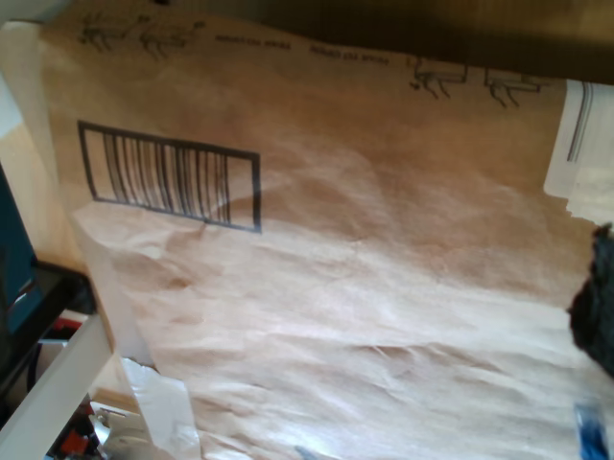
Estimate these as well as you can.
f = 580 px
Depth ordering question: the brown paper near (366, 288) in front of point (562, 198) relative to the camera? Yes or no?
No.
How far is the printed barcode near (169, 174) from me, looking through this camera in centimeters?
Estimated at 22.7 cm.
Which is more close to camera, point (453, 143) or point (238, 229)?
Point (453, 143) is the nearer one.
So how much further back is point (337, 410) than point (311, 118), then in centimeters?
by 15.5 cm
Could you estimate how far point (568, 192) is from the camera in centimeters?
Around 18.9 cm.
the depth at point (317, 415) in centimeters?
Depth: 36.7 cm.
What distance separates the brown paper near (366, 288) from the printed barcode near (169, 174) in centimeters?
Around 9.4 cm.
